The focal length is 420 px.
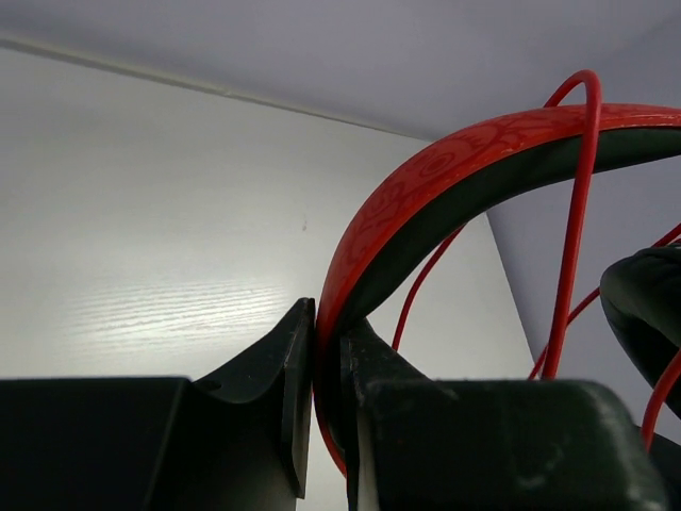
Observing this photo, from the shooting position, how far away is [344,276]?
104 millimetres

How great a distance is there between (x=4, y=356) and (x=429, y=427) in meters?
0.431

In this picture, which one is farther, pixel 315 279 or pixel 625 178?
pixel 625 178

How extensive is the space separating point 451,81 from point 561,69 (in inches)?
7.95

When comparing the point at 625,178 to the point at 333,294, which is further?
the point at 625,178

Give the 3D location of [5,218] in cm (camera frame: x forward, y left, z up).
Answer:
(37.4, 30.7, 3.9)

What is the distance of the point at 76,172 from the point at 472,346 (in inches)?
23.93

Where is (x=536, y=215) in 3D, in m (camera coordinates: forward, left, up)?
(0.793, -0.370, 0.088)

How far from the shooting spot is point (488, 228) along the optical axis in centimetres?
84.3

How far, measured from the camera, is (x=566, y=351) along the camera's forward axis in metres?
0.753

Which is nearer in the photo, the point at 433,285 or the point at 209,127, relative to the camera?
the point at 209,127

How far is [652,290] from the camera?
0.126 meters

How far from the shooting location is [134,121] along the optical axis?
0.477 meters

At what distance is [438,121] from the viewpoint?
2.572 feet

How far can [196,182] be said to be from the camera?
498 mm

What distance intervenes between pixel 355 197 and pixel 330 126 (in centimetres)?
12.7

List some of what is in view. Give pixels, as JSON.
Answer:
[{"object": "thin red cable", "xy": [575, 212]}]

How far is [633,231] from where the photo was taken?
2.190 feet
